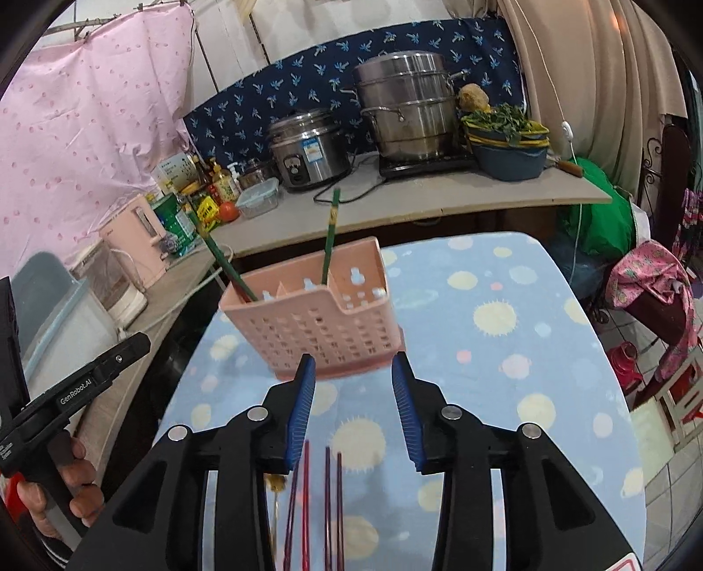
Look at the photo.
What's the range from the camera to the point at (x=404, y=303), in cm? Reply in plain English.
About 40.8 cm.

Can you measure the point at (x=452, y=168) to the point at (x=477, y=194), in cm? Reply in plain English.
That's roughly 16.2 cm.

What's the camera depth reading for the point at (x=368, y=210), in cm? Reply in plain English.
61.9 cm, roughly.

